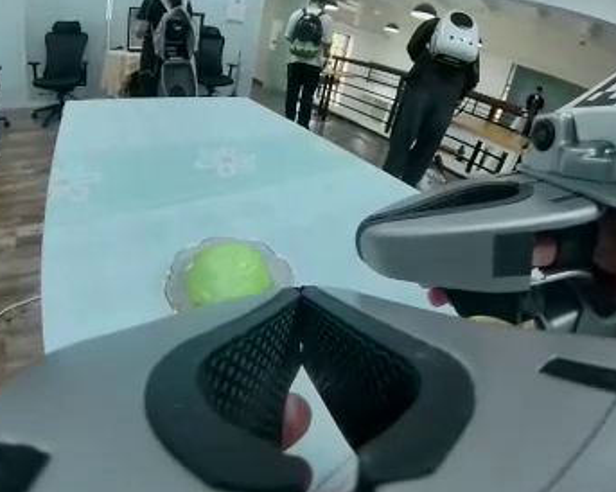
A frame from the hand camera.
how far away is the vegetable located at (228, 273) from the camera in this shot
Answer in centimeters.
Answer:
about 30.7 cm
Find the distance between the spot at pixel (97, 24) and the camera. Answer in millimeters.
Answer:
about 1892 mm
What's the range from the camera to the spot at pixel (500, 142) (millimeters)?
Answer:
about 1768 mm
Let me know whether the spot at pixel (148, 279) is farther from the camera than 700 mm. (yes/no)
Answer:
no
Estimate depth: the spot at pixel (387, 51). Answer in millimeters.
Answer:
about 3851 mm
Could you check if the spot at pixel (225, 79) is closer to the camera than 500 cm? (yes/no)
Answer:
yes
